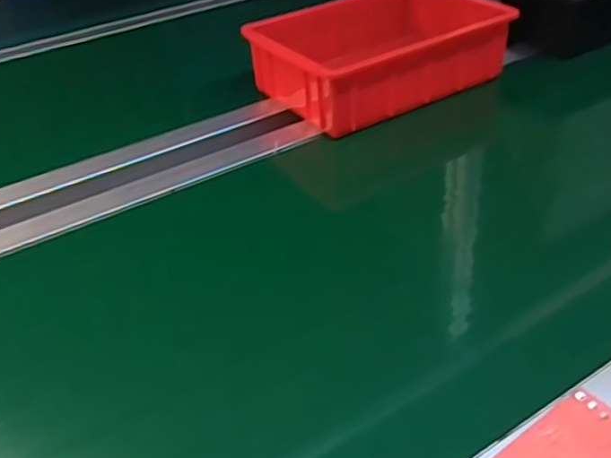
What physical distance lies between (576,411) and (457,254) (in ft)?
2.53

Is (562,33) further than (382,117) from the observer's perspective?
Yes

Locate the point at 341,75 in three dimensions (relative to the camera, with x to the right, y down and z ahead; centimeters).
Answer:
(3.9, -16.7, 70.0)

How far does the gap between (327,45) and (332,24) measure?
0.03 meters

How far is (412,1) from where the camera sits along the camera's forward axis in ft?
3.17

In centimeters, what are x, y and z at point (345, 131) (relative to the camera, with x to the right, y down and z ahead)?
(4.7, -11.4, 75.1)

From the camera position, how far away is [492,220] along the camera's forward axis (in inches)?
61.27

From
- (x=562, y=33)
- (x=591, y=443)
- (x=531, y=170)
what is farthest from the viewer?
(x=531, y=170)

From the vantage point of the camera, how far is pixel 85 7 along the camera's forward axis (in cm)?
241.9

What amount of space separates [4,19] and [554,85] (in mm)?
1968

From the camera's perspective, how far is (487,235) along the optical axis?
1.57m

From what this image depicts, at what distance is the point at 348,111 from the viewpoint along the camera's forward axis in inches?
28.96

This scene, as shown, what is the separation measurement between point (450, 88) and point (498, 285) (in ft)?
2.98

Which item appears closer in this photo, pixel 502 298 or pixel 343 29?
pixel 343 29

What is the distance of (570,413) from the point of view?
0.41 meters

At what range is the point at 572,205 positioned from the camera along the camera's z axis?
142.5cm

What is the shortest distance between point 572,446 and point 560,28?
696 mm

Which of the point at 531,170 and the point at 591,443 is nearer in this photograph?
the point at 591,443

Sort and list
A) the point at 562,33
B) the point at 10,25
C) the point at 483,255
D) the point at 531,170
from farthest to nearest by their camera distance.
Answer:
the point at 10,25 → the point at 483,255 → the point at 531,170 → the point at 562,33

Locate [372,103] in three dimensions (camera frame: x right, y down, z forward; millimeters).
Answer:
(78, -147, 753)

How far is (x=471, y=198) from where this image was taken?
1.12 m

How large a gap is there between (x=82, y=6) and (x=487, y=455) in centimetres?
243.4

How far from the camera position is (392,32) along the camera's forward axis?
1.00 metres
